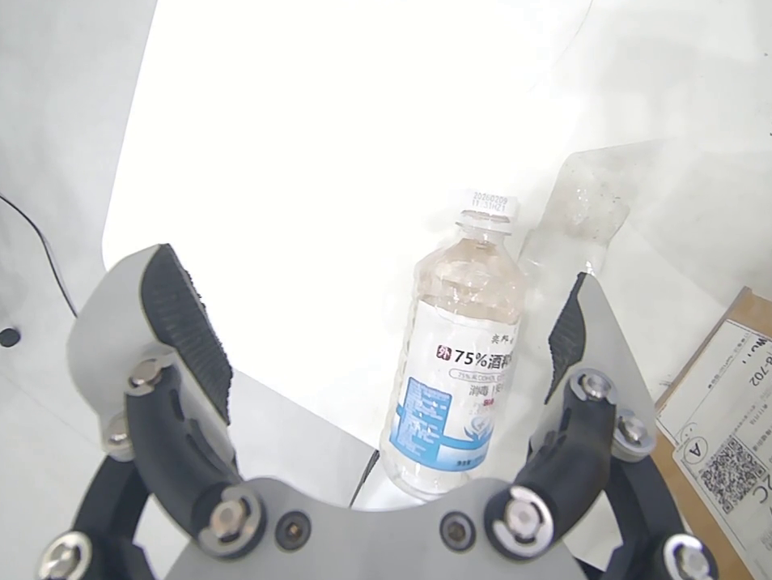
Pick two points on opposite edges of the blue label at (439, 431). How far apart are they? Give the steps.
Real span ≈ 5.5 cm
Opposite edges: (396, 412), (485, 451)
Span in the image = √((485 − 396)² + (451 − 412)²) = 97 px
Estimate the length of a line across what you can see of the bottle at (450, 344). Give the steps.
Real span ≈ 5.8 cm
Opposite edges: (405, 335), (512, 357)
Span in the image = √((512 − 405)² + (357 − 335)²) = 109 px
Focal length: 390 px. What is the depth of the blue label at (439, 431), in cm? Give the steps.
Distance from the camera = focal length × real span ÷ span in the image = 390 × 5.5 ÷ 97 = 22.1 cm
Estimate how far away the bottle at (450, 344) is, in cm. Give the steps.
Distance from the camera = focal length × real span ÷ span in the image = 390 × 5.8 ÷ 109 = 20.8 cm
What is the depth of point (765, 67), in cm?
19.4
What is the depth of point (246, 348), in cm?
30.9
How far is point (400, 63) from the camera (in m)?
0.241
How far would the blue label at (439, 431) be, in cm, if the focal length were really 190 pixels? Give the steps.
Distance from the camera = focal length × real span ÷ span in the image = 190 × 5.5 ÷ 97 = 10.8 cm
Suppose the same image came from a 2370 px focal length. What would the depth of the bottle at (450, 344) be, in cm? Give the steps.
Distance from the camera = focal length × real span ÷ span in the image = 2370 × 5.8 ÷ 109 = 126.1 cm
